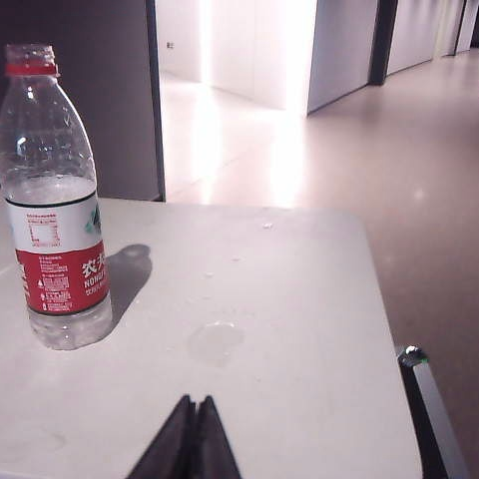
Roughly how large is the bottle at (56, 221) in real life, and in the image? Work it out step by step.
True size: about 22.7 cm
Endpoints: (21, 45), (81, 346)
Size in the image = sqrt((81 - 21)^2 + (346 - 45)^2) = 307 px
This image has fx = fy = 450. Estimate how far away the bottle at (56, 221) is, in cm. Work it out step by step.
Distance = focal length * true size / size in the image = 450 * 22.7 / 307 = 33.3 cm
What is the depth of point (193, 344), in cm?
38.1
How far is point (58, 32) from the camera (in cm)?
173.0
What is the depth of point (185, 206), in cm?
65.9
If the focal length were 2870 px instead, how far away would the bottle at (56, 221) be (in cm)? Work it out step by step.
Distance = focal length * true size / size in the image = 2870 * 22.7 / 307 = 212.2 cm
